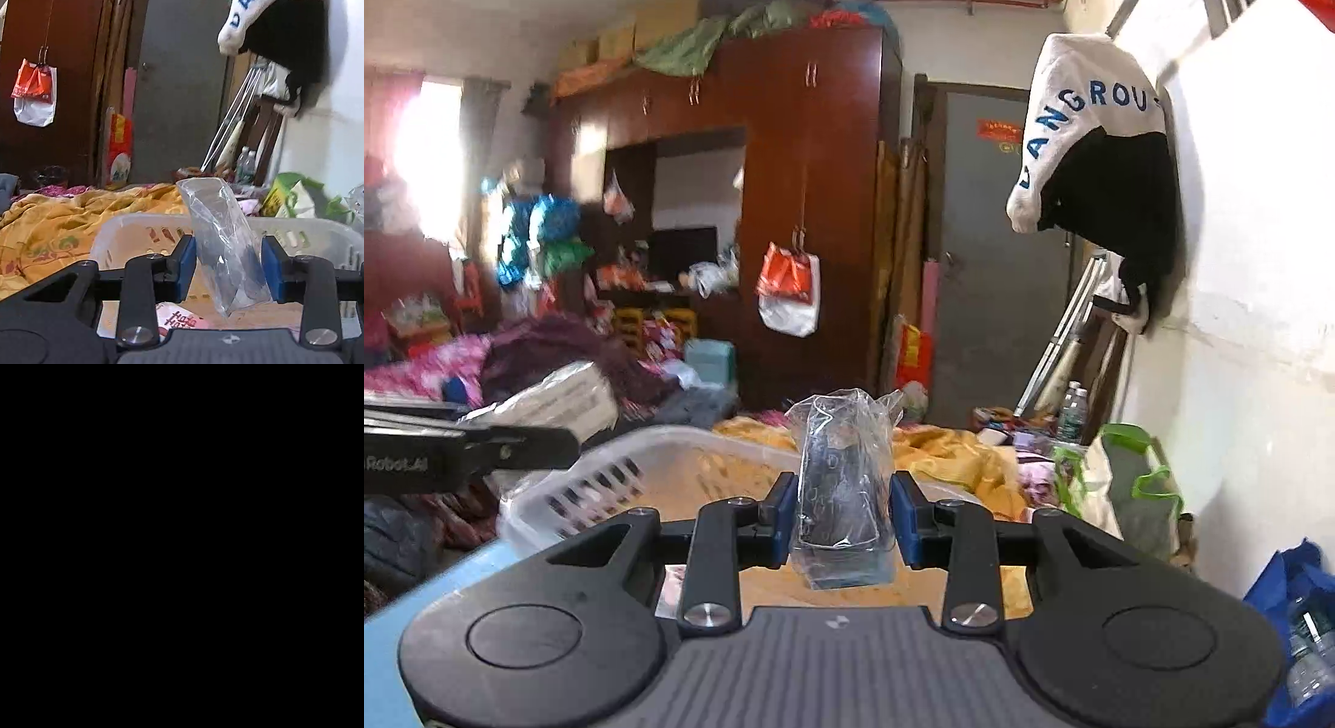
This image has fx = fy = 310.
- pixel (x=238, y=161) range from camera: 1.66 meters
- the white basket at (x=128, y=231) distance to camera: 0.32 meters
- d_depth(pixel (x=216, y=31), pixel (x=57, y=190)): 1.20 meters
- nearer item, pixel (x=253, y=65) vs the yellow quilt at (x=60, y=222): the yellow quilt at (x=60, y=222)
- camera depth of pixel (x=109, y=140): 2.40 meters
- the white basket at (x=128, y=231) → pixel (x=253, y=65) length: 1.73 meters
